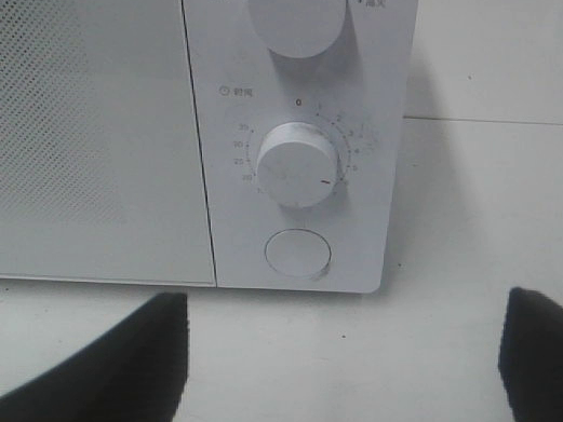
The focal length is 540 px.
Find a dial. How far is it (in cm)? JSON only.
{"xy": [296, 2], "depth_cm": 19.9}
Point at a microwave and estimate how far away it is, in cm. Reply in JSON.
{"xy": [202, 101], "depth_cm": 24.0}
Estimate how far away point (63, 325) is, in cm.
29.8
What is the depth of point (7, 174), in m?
0.26
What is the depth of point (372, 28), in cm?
22.0
